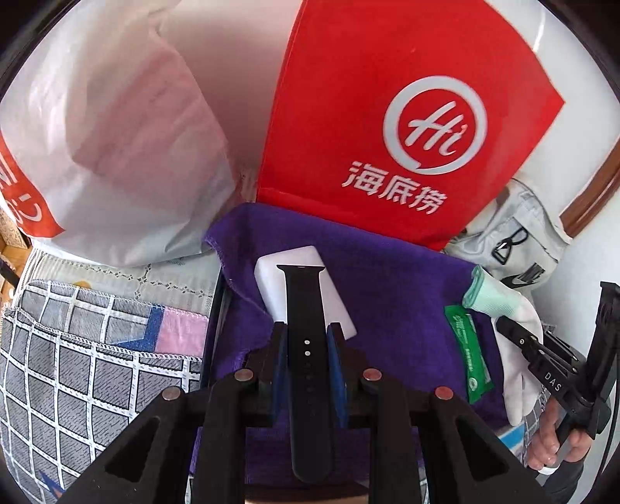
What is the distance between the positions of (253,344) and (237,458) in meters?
0.110

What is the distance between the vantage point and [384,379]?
0.247ft

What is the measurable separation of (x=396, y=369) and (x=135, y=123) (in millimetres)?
256

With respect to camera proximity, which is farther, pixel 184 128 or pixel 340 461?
pixel 340 461

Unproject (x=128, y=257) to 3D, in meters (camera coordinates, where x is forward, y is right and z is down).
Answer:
(0.143, -0.134, -0.009)

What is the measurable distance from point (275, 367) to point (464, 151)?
196 millimetres

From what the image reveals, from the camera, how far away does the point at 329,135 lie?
0.145 m

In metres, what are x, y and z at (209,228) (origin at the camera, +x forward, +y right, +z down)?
(0.175, -0.076, -0.033)

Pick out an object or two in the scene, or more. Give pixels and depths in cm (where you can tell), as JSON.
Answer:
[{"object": "white plastic shopping bag", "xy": [108, 147]}, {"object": "black perforated rubber watch strap", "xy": [308, 372], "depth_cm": 10.7}, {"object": "white foam block", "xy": [267, 279], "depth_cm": 16.8}, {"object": "green sachet", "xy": [467, 353], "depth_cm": 22.2}, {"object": "purple terry towel", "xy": [391, 287], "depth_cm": 23.4}]

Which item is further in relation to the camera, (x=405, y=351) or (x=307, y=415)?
(x=405, y=351)

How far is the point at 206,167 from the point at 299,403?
157mm

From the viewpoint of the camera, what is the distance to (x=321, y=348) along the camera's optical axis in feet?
0.387

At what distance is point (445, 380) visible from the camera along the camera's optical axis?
19.9 centimetres

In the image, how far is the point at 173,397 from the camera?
0.208 feet

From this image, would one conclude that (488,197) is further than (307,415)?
Yes

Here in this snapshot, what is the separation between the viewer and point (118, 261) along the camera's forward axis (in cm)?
14.1

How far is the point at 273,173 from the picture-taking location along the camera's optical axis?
0.178 m

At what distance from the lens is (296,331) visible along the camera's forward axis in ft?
0.405
